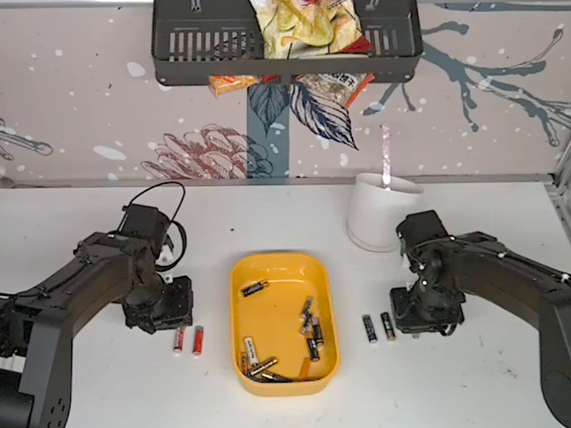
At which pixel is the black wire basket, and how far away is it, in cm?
(193, 43), 96.0 cm
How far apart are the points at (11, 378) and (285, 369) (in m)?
0.503
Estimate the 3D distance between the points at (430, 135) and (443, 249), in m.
0.526
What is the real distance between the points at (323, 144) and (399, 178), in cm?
20.3
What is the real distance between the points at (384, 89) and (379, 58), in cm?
20.1
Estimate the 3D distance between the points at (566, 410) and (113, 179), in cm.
95.6
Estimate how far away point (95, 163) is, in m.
1.250
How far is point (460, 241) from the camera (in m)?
0.772
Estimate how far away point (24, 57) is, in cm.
107.6
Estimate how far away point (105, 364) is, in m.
0.974
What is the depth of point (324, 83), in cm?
90.7
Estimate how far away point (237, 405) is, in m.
0.943
